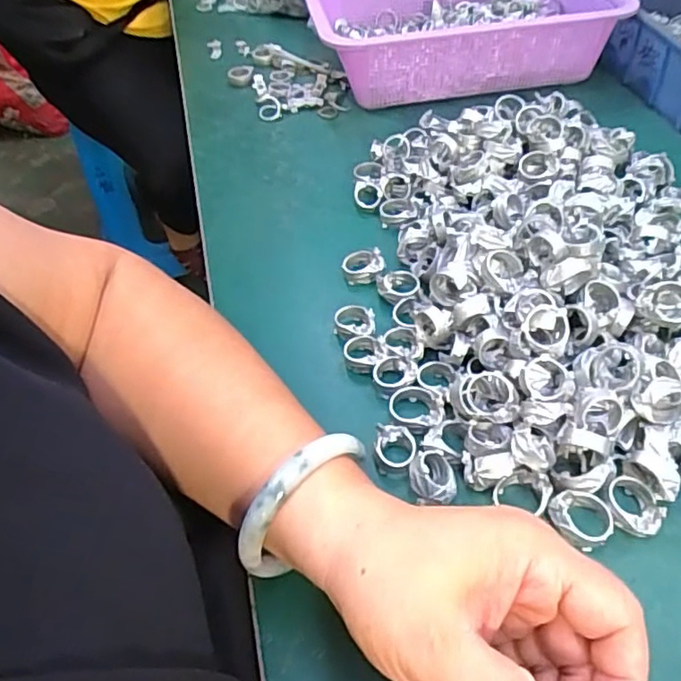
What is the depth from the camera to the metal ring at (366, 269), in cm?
42.8
